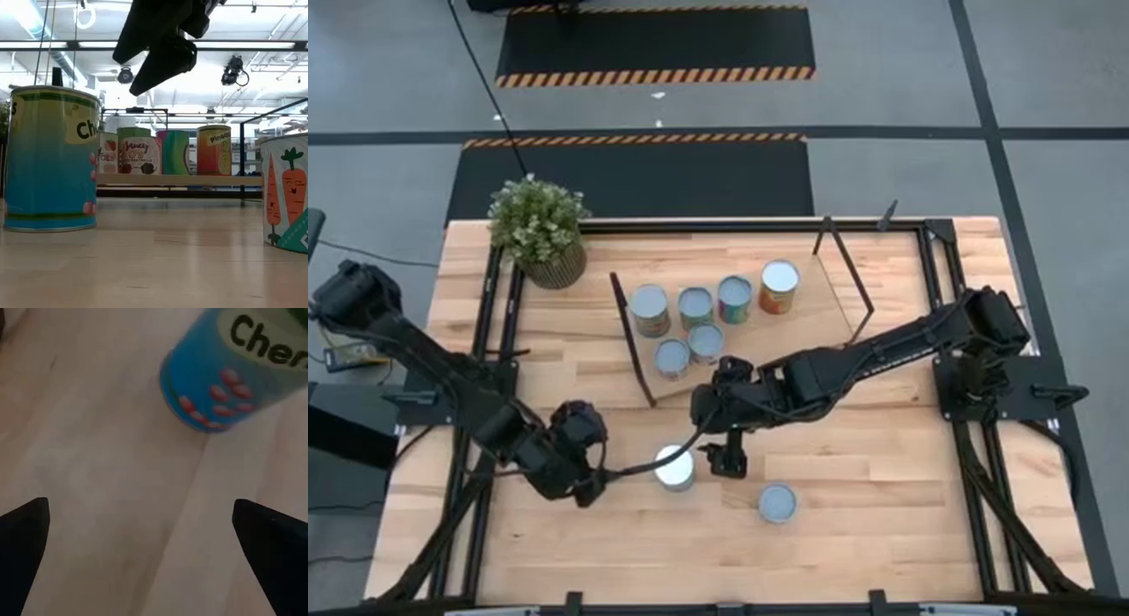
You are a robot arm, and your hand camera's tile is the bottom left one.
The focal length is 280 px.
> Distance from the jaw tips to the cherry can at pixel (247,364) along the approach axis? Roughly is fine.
That'd be 3 centimeters.
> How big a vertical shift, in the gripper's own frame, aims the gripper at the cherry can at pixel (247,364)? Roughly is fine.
Estimate: 6 centimeters up.
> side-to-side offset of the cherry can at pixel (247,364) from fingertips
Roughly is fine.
Best guess: 4 centimeters right.
